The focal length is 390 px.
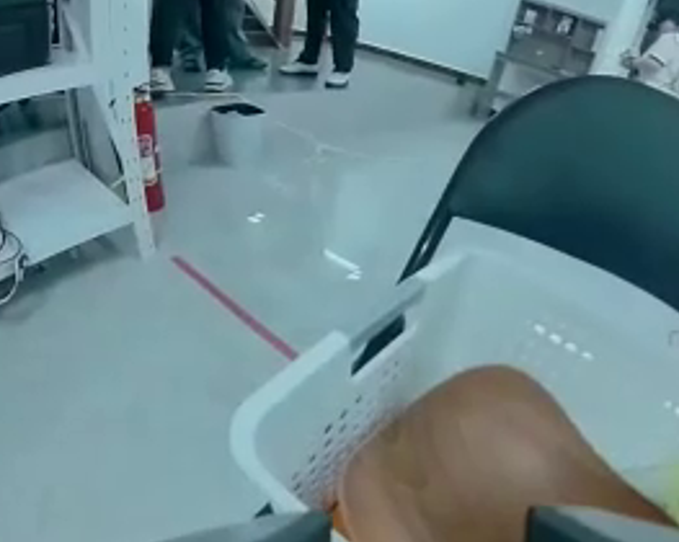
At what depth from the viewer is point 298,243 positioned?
1.462 meters

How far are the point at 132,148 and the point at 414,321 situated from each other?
1.136m

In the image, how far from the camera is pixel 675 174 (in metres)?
0.264

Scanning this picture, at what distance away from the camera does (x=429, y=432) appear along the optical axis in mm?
298

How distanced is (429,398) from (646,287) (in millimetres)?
227

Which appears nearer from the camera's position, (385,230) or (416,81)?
(385,230)

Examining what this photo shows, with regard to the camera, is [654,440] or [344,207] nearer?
[654,440]

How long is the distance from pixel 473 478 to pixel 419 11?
480.5 centimetres

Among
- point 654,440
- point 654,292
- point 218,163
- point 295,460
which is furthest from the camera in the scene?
point 218,163

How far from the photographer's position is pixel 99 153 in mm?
1408

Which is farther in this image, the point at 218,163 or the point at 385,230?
the point at 218,163

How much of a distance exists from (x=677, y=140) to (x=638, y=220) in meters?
0.084

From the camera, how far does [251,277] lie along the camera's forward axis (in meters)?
1.277

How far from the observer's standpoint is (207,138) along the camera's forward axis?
191.5 cm

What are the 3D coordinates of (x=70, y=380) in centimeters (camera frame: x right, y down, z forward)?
(-67.8, 25.0, 89.3)

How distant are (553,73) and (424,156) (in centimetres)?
187.4

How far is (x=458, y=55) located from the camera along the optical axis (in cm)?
379.9

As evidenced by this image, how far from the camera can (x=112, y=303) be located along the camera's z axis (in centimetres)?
111.9

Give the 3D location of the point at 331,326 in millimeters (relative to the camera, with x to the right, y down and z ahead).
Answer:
(-25, 160, 1132)

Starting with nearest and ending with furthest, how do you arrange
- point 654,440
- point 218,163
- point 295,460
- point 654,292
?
point 295,460 → point 654,440 → point 654,292 → point 218,163

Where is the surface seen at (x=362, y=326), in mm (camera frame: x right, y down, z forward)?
(13, 31, 221)

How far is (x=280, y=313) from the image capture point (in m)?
1.156

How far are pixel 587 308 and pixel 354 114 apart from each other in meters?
2.957
